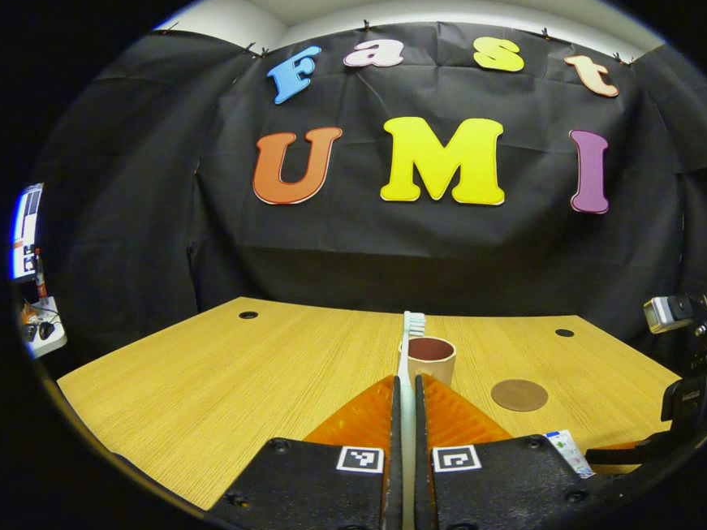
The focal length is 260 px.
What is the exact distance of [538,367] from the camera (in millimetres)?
334

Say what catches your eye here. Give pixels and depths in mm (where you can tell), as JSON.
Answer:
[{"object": "toothbrush", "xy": [406, 355]}, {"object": "desktop", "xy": [217, 380], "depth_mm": 331}]

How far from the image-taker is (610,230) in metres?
0.475

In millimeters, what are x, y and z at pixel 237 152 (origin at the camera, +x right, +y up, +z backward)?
(-420, 431, -754)

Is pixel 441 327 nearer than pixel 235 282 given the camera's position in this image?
Yes

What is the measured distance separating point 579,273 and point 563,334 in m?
0.238

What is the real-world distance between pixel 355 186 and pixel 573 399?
72.6cm

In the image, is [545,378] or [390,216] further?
[390,216]

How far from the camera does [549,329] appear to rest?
0.491 meters

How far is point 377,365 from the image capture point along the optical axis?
1.340ft

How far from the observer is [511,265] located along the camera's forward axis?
0.591m

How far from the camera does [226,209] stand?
29.93 inches

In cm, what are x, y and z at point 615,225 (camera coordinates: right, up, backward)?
(76.2, 15.1, -46.4)

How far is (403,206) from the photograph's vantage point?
0.655m

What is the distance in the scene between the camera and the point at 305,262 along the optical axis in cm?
72.5

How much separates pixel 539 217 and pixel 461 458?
0.708 meters

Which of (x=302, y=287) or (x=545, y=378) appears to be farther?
(x=302, y=287)

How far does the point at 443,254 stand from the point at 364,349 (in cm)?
33.7
